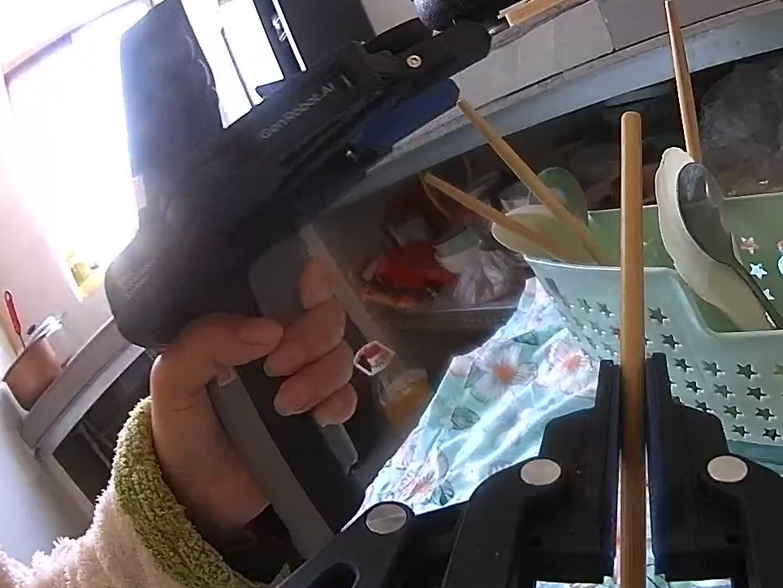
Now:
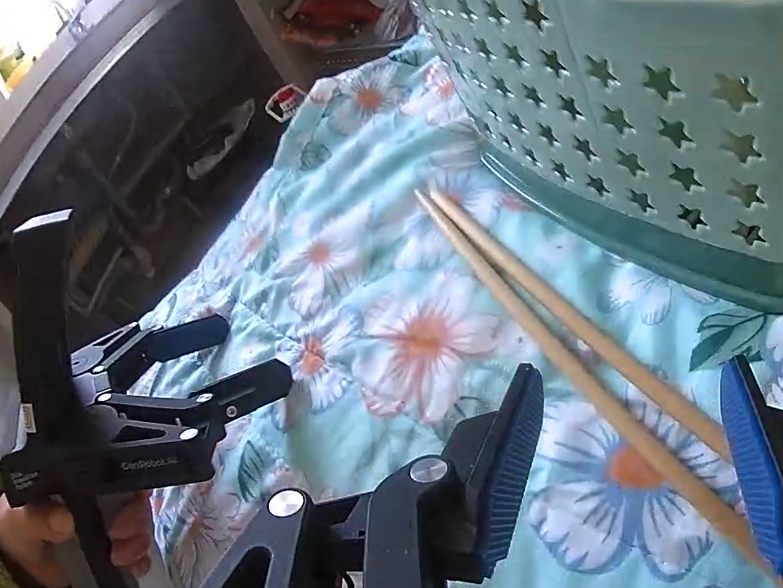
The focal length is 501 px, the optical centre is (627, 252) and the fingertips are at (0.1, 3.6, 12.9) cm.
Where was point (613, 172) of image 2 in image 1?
[721, 418]
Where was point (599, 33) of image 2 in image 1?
[711, 352]
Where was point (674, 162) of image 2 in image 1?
[757, 407]
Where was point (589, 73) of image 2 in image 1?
[705, 369]
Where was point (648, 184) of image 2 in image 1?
[744, 420]
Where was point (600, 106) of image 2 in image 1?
[712, 384]
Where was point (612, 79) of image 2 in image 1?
[719, 371]
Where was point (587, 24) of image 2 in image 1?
[704, 348]
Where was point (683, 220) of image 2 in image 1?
[767, 436]
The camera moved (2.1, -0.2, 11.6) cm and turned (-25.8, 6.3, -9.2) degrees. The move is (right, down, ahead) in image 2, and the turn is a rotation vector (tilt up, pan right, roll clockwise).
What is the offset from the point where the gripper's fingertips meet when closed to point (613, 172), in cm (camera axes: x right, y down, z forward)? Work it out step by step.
In image 1: (721, 418)
Lens distortion: too large to triangulate
Estimated depth ≈ 15.9 cm
Right of the camera = (x − centre x) × depth / focal length = (613 − 627) × 15.9 / 501 = -0.4 cm
Down from the camera = (y − centre y) × depth / focal length = (172 − 252) × 15.9 / 501 = -2.5 cm
Offset = (right, down, depth) − fingertips = (-0.4, -2.5, 15.9) − (0.1, 3.6, 12.9) = (-0.5, -6.1, 3.0) cm
Between the fingers? no
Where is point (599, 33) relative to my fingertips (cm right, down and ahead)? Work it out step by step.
In image 1: (711, 352)
Lens distortion: too large to triangulate
Estimated depth ≈ 11.3 cm
Right of the camera ≈ -0.7 cm
Down from the camera ≈ -5.3 cm
Offset = (right, down, depth) − fingertips = (-0.7, -5.3, 11.3) − (0.1, 3.6, 12.9) = (-0.8, -8.9, -1.6) cm
Between the fingers? no
